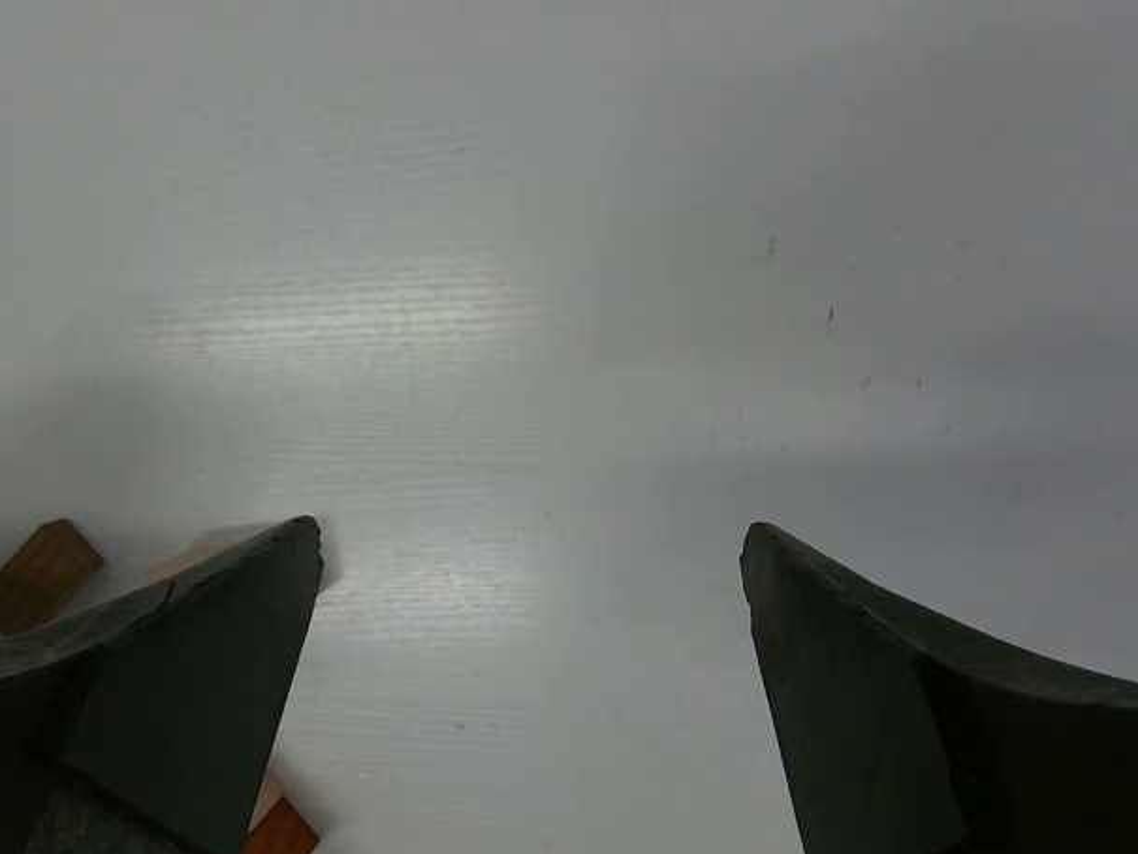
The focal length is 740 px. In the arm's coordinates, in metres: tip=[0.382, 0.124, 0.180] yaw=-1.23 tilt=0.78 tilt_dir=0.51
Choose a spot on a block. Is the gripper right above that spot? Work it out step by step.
Block: pixel (57, 563)
Where the gripper would land: (609, 447)
Offset right in the image: about -0.258 m
Offset up in the image: about -0.058 m
Image right, in the arm's axes = (cos(yaw), sin(yaw)) = (cos(-1.23), sin(-1.23)) = (0.334, -0.942)
Image up, in the arm's axes = (-sin(yaw), cos(yaw)) = (0.942, 0.334)
Move = offset right * image right + offset up * image up = -0.258 * (0.334, -0.942) + (-0.058) * (0.942, 0.334) = (-0.141, 0.224) m
Goal = tip + move = (0.382, 0.124) + (-0.141, 0.224) = (0.241, 0.348) m
Distance to move = sqrt((-0.141)^2 + 0.224^2) = 0.265 m
Lined up (within 0.02 m)? 0.265 >= 0.02, so no
